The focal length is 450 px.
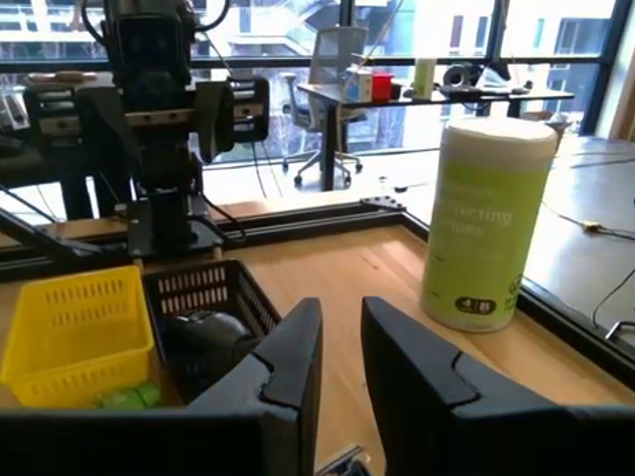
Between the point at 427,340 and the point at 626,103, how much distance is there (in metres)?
5.558

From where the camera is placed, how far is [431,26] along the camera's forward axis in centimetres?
369.9

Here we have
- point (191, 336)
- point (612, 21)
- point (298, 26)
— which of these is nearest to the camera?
point (191, 336)

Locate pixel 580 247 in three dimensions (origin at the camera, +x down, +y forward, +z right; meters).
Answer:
(0.054, 2.510, 1.472)

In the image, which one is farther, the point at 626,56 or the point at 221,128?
the point at 626,56

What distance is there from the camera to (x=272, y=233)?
0.667m

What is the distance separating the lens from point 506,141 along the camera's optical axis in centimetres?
39.7

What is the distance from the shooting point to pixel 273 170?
345.9cm

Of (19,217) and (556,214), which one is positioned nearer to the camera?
(19,217)

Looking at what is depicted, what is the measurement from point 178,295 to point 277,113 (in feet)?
10.348

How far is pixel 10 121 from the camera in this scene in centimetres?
91.5

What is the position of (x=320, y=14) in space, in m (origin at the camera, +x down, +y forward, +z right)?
(-1.710, 3.377, 0.020)

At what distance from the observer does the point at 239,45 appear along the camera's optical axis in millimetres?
3233

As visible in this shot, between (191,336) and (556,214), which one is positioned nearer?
(191,336)

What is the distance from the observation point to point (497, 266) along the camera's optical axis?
17.58 inches

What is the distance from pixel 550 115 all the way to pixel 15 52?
424.7cm

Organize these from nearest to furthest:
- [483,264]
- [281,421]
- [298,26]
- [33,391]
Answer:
[281,421], [33,391], [483,264], [298,26]

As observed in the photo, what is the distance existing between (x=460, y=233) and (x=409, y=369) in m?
0.393

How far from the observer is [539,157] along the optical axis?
1.321 feet

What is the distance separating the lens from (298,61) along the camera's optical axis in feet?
11.209

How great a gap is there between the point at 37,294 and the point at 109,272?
69 millimetres

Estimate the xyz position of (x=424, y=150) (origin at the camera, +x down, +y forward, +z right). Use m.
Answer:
(-0.810, 4.123, 0.985)

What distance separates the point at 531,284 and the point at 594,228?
103.28 inches
